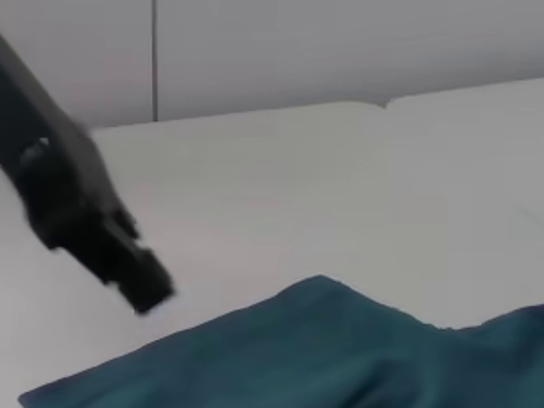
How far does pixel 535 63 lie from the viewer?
944mm

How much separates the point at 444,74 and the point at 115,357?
0.473m

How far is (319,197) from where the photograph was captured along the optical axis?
0.713 meters

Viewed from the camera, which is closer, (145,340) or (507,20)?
(145,340)

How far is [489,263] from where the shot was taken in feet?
2.101

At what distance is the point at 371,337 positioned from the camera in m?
0.556

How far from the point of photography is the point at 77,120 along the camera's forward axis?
0.821m

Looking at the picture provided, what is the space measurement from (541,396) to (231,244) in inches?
8.21

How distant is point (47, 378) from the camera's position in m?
0.525

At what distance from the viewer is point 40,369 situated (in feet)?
1.740

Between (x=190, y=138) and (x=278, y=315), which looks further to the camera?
(x=190, y=138)

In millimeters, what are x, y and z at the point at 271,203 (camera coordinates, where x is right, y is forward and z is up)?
(0, 706, 1)

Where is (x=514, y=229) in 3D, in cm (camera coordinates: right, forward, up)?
(14.7, 68.1, -1.5)

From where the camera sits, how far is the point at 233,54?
839mm

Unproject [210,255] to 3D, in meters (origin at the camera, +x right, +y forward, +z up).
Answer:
(-0.036, 0.641, -0.030)

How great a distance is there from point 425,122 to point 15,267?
14.05 inches

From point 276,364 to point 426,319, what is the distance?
0.313 feet

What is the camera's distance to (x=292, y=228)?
67.5cm

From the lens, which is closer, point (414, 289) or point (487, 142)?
point (414, 289)

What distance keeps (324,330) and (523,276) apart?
0.438 ft

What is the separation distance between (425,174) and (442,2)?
0.194 metres
